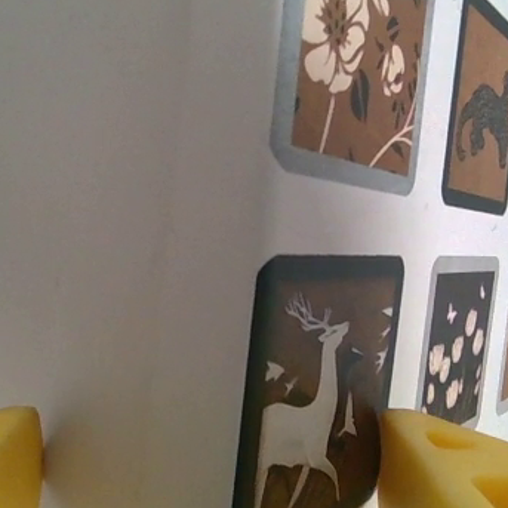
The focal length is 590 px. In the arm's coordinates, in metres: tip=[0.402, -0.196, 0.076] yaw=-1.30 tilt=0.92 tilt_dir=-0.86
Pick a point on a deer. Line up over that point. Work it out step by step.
Deer: at (293, 431)
Going straight down, the gripper lands at: (205, 441)
Error right in the image ≈ -0.010 m, after correcting for the viewing angle (in raw pixels, the point is right of the landing spot)
Error up in the image ≈ 0.012 m
Image right, in the arm's axes = (cos(yaw), sin(yaw)) = (cos(-1.30), sin(-1.30)) = (0.267, -0.964)
Image up, in the arm's axes = (-sin(yaw), cos(yaw)) = (0.964, 0.267)
Move = error right × image right + error up × image up = -0.010 × (0.267, -0.964) + 0.012 × (0.964, 0.267) = (0.009, 0.013) m
Goal = tip + move = (0.402, -0.196) + (0.009, 0.013) = (0.411, -0.183) m
Distance to move = √(0.009² + 0.013²) = 0.016 m
Lined up already (within 0.02 m)? 0.016 < 0.02, so yes
